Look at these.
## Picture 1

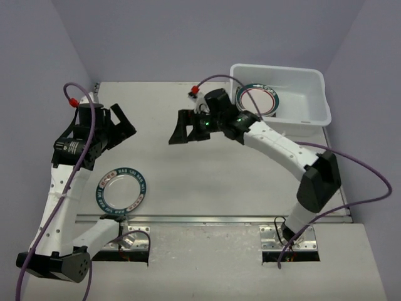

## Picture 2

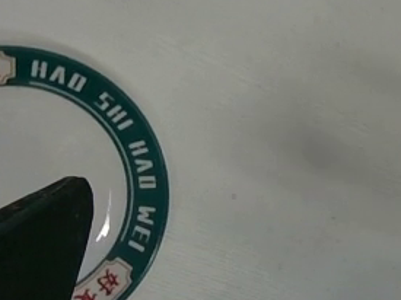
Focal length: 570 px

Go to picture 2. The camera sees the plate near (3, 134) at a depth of 38.8 cm.
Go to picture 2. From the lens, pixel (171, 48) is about 40.9 cm away.
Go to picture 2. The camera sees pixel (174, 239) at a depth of 42.7 cm.
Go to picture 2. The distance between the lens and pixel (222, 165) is 42.7 cm.
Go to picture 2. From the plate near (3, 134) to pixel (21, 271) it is 28.8 cm.
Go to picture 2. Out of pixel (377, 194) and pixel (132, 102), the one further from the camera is pixel (377, 194).
